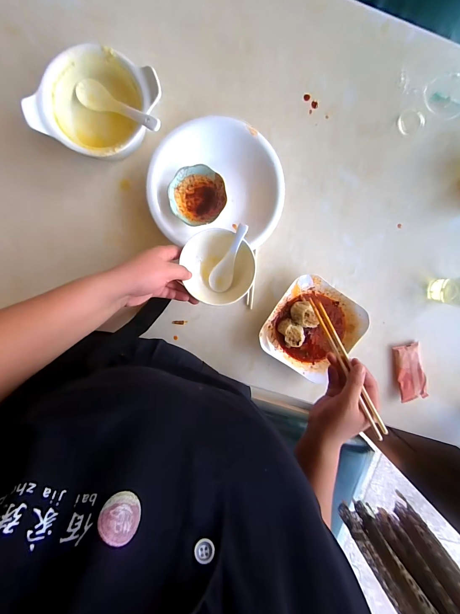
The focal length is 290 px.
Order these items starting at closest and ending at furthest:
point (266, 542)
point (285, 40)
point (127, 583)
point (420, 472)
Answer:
point (127, 583) → point (266, 542) → point (285, 40) → point (420, 472)

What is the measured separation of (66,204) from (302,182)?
1.380 feet

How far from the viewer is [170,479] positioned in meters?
0.176

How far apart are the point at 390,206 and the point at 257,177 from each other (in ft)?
0.853

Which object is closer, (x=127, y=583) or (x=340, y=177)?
(x=127, y=583)

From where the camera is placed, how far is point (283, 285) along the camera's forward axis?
0.531 metres

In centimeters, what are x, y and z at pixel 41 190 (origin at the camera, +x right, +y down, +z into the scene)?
(-32.7, -20.3, 49.6)

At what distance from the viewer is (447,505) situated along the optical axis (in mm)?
660

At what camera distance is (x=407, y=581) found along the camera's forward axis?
22.48 inches

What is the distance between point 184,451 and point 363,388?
0.977 ft

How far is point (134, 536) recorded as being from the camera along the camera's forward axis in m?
0.148

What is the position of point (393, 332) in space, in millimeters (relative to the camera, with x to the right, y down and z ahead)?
(325, 51, 565)

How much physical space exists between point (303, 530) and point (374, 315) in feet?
1.462

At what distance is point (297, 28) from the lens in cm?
48.2

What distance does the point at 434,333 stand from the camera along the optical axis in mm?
586

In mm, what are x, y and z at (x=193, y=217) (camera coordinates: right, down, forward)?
(-63, -155, 494)

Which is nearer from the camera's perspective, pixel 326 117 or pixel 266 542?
pixel 266 542

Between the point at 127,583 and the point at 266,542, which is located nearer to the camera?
the point at 127,583

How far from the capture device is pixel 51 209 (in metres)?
0.498

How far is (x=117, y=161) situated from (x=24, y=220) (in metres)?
0.193

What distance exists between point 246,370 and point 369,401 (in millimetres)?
232

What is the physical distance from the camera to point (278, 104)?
0.495m

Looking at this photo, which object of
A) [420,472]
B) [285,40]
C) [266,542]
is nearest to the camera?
[266,542]
